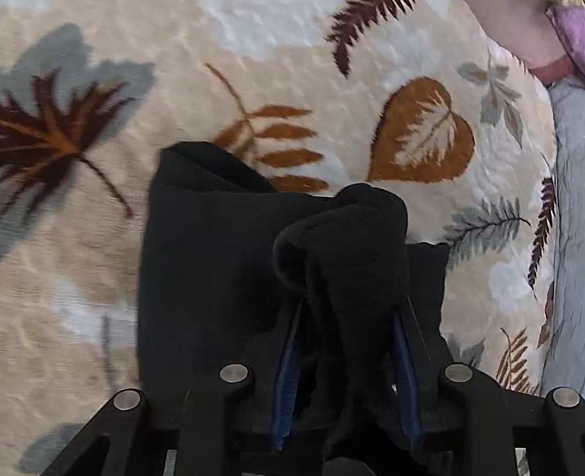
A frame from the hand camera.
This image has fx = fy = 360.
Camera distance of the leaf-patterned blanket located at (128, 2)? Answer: 17.4 cm
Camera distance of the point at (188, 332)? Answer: 17.2 cm
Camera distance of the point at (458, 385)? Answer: 7.0 cm
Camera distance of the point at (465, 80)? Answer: 35.6 cm
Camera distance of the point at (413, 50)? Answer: 30.8 cm
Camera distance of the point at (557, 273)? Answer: 46.0 cm
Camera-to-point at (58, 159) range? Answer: 16.1 cm
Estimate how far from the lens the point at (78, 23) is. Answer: 15.9 cm
